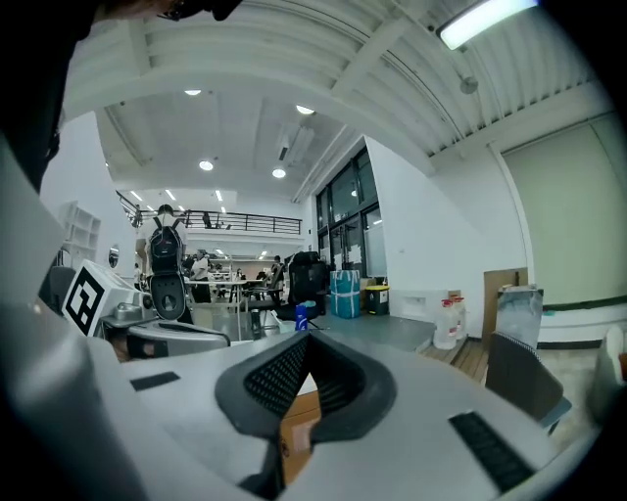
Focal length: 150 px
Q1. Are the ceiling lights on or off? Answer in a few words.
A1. They are on

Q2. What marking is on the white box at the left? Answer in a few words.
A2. A black-and-white square marker

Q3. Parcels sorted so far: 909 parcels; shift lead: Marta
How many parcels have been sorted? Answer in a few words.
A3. 909 parcels

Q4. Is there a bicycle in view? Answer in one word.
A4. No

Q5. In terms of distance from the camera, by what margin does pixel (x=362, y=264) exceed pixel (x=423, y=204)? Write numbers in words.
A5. Five feet.

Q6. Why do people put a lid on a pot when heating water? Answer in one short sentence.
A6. A lid traps heat so the water boils faster.

